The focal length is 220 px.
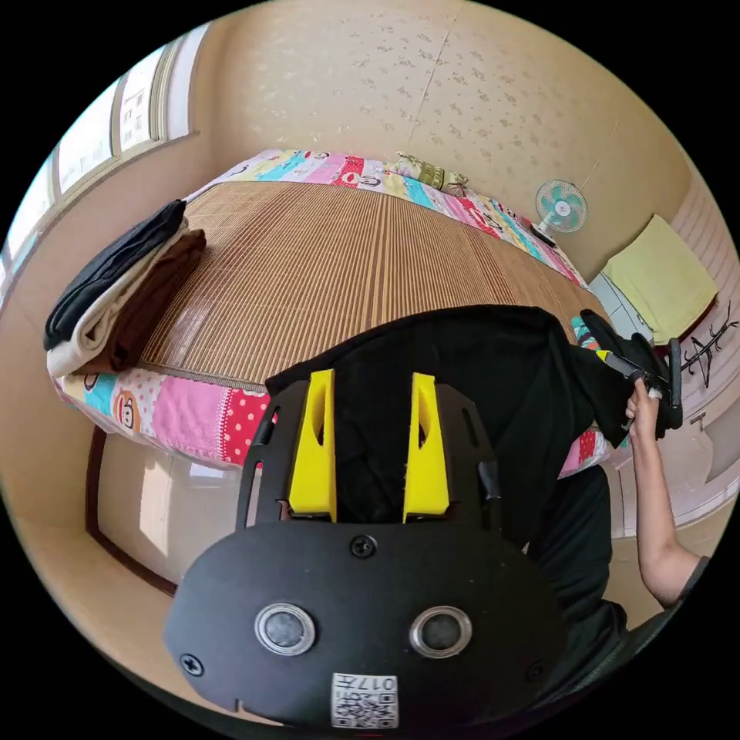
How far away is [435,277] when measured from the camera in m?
0.431

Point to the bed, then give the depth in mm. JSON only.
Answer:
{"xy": [185, 401], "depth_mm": 224}

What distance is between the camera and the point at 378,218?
0.516 m

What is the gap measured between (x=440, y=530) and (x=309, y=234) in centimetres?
54.9

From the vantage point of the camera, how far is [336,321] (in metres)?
0.324

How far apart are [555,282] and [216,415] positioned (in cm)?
110.8

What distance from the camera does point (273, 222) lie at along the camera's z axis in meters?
0.428

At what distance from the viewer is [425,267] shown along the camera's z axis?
440 mm

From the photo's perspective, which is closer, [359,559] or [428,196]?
[359,559]

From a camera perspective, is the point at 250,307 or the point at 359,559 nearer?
the point at 359,559

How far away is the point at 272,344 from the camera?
11.28 inches

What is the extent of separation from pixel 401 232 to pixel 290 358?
46.0 centimetres

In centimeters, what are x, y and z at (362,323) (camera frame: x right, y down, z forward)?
(-1.7, -8.4, 33.1)

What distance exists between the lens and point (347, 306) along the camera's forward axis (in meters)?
0.341

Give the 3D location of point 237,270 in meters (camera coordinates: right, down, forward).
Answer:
(-0.261, -0.206, 0.338)

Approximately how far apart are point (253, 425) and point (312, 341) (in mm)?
140

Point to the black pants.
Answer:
(462, 370)

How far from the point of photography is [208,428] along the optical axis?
0.722ft

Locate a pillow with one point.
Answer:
[419,169]

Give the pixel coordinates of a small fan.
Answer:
[561,206]

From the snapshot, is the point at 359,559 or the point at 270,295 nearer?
the point at 359,559

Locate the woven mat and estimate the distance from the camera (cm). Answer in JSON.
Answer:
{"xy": [339, 255], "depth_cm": 39.9}
